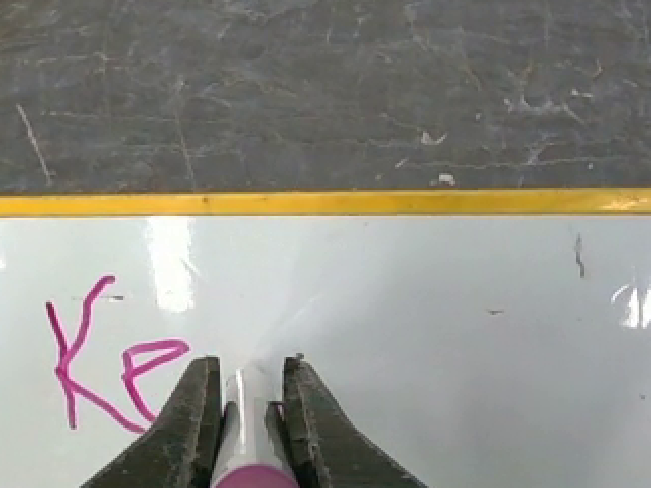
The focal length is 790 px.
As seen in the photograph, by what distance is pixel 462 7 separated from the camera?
0.426 metres

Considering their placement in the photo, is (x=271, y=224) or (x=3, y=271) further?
(x=3, y=271)

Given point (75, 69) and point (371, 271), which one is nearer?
point (371, 271)

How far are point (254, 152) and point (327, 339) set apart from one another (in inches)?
8.47

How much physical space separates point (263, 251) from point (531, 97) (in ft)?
0.745

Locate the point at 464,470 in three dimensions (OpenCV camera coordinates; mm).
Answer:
(36, 59, 204)

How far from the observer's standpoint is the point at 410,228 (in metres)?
0.197

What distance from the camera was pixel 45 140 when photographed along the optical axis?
1.438 feet

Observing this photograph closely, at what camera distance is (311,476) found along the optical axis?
0.320ft

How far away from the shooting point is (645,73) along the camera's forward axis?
384 millimetres

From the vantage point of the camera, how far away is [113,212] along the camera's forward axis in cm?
21.4

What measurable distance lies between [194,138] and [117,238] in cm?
21.0

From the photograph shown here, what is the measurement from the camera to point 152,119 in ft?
1.410

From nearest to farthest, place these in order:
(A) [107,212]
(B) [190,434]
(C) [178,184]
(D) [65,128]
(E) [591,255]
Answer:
(B) [190,434]
(E) [591,255]
(A) [107,212]
(C) [178,184]
(D) [65,128]

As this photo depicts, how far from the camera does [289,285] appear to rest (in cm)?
20.7

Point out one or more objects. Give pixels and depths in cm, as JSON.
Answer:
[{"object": "whiteboard", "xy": [531, 366], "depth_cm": 19.6}]

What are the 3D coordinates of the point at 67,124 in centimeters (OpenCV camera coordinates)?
(-14.7, -6.8, 44.1)
